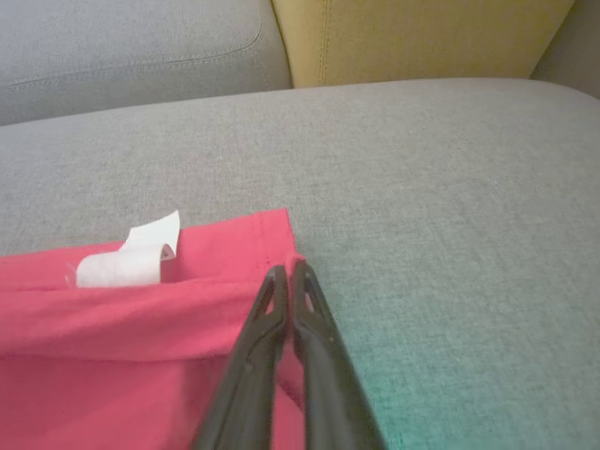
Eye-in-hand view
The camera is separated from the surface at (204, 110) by 25.4 cm.
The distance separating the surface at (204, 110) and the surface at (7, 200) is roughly 14.8 cm.
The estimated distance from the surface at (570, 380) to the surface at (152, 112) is 31.1 cm.
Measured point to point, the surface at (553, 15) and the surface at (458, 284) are 37.9 cm apart.
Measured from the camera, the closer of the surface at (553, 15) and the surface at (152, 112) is the surface at (152, 112).
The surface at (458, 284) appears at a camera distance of 15.0 cm.
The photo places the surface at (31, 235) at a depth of 16.0 cm.
